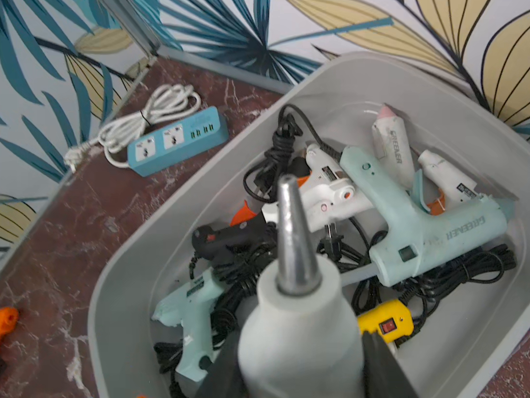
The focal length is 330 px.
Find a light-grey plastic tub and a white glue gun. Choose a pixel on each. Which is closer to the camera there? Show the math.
Light-grey plastic tub: pixel (454, 356), depth ≈ 31.3 cm
White glue gun: pixel (334, 201), depth ≈ 38.1 cm
Compare the depths: 31.3 < 38.1
Answer: light-grey plastic tub
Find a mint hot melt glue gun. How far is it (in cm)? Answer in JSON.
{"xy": [425, 239], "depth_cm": 32.3}
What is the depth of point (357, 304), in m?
0.369
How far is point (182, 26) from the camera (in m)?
0.592
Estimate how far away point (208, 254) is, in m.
0.404
